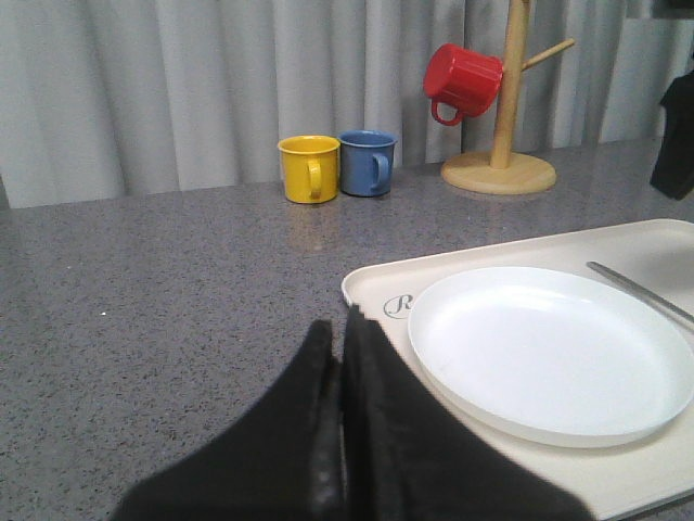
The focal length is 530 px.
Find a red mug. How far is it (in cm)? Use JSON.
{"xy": [461, 78], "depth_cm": 61.9}
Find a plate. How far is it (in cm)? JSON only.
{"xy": [553, 357], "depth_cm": 37.0}
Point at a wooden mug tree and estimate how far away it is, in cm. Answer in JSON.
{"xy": [500, 170], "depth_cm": 71.3}
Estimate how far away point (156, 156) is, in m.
0.680
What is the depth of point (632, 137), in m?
0.880
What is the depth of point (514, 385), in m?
0.344
